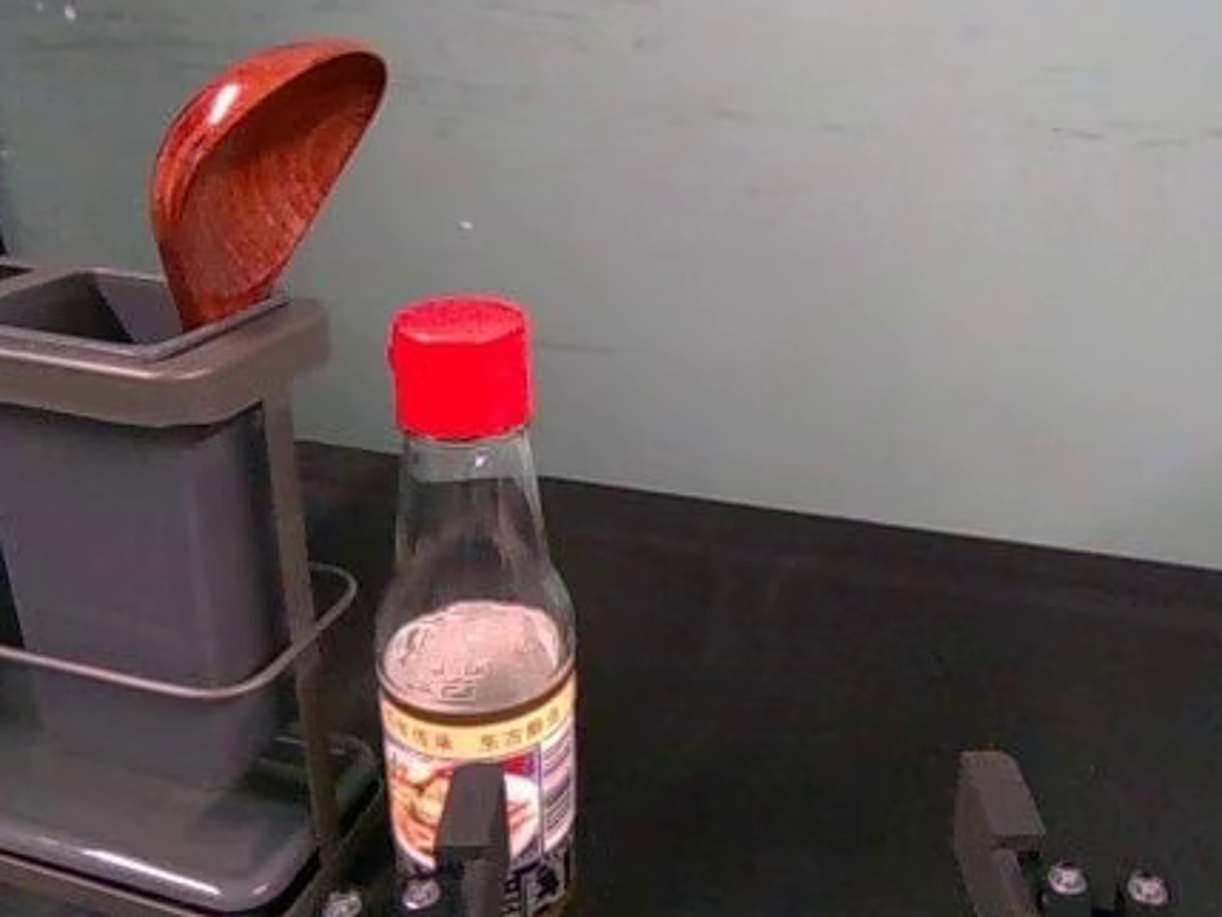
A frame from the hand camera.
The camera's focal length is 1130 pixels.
Do you know how wide the red cap at x=460, y=348 is (centimeters)? No need to be exact. Format: JSON
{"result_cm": 3}
What's the depth of the bottle at x=477, y=622 in this frame (centimeters)? No need to be exact. Format: JSON
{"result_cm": 25}
